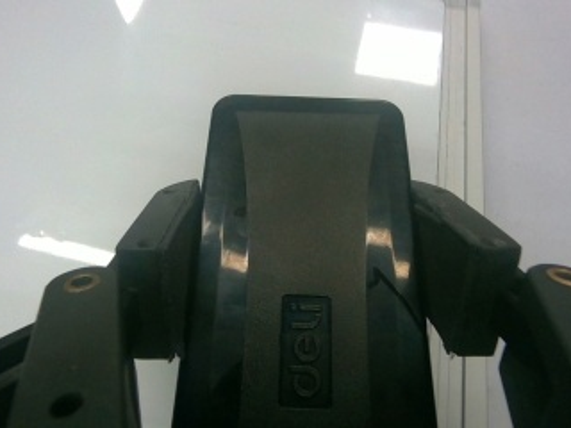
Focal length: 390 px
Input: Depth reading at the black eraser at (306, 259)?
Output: 8.2 cm.
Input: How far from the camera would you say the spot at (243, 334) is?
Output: 7.6 cm.
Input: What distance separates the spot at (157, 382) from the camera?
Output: 12.4 cm.
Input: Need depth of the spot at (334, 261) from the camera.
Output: 8.2 cm.
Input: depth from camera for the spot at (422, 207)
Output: 8.8 cm.
